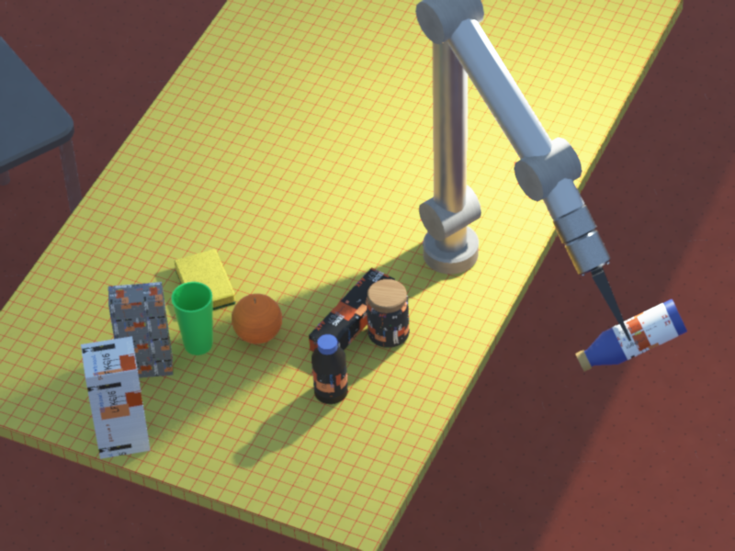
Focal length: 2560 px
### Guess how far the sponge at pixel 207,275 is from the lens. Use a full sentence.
The scene depth at the sponge at pixel 207,275 is 13.7 feet.

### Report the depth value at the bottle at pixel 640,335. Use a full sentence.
From the lens, the bottle at pixel 640,335 is about 12.5 feet away.

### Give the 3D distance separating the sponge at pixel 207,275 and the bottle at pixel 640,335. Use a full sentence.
The sponge at pixel 207,275 and the bottle at pixel 640,335 sit about 2.5 feet from each other.

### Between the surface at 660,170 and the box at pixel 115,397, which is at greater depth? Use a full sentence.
Of the two, the surface at 660,170 and the box at pixel 115,397, the farther is the surface at 660,170.

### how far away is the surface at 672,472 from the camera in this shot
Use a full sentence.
The surface at 672,472 lies at roughly 16.2 feet from the camera.

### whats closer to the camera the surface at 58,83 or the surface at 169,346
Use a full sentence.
Comparing the surface at 58,83 with the surface at 169,346, the nearer to the camera is the surface at 169,346.

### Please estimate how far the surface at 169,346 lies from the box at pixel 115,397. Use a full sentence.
The real-world distance between the surface at 169,346 and the box at pixel 115,397 is approximately 0.6 feet.

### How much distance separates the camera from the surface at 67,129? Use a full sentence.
The photo places the surface at 67,129 at a depth of 16.4 feet.

